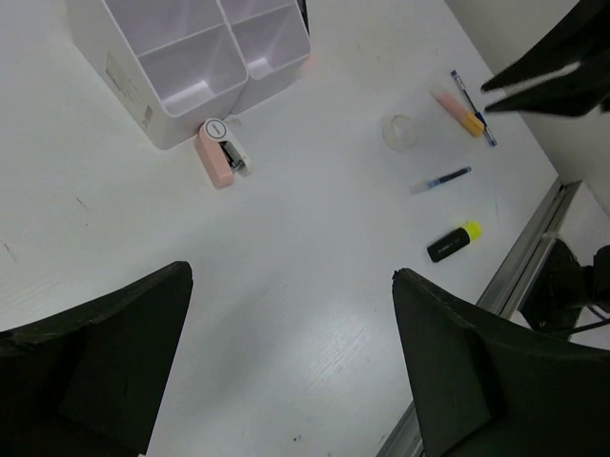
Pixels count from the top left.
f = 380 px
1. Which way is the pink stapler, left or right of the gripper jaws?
Left.
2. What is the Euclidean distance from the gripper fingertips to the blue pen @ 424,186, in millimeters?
Approx. 440 mm.
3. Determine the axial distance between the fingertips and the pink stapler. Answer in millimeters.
Approx. 217 mm.
